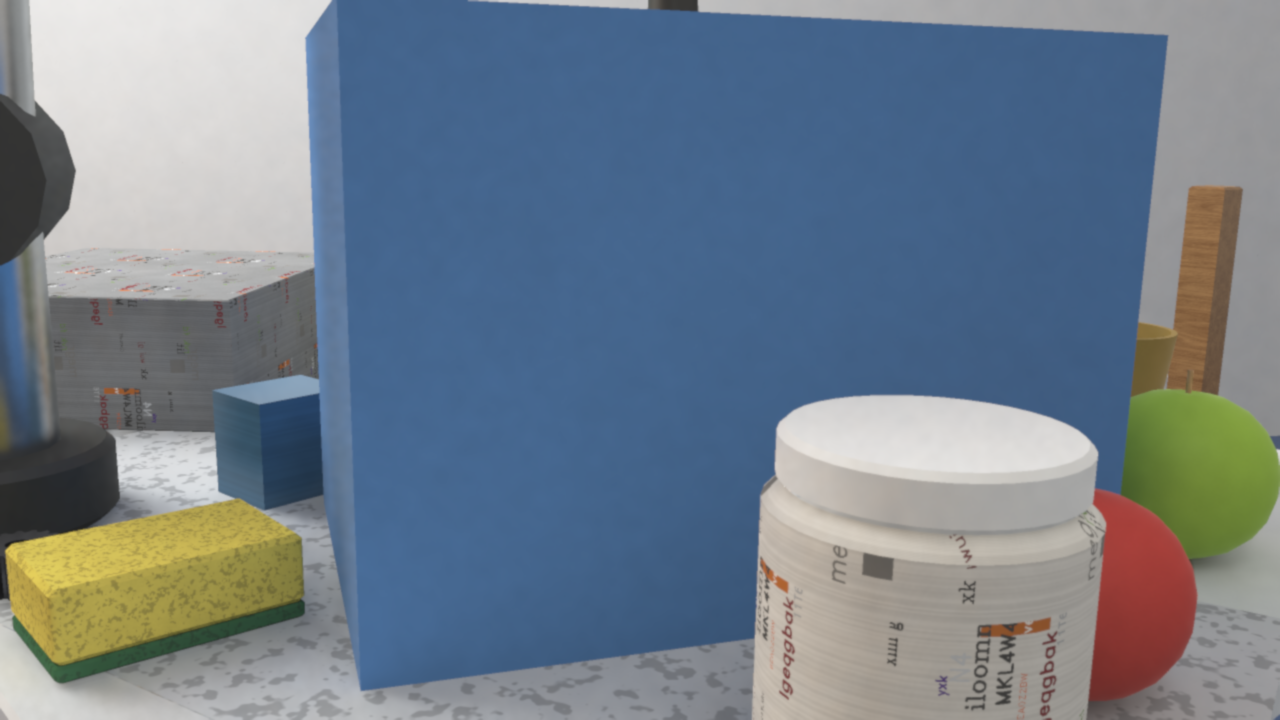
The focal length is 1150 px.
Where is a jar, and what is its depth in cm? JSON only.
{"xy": [926, 564], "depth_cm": 26.1}
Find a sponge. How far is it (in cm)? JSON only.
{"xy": [152, 586], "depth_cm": 39.5}
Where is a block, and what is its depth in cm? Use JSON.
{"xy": [269, 441], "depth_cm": 54.9}
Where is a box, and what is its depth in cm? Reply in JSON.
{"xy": [175, 331], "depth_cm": 67.6}
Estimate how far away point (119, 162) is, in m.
2.64
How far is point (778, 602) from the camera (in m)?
0.29
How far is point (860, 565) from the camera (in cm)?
26.7
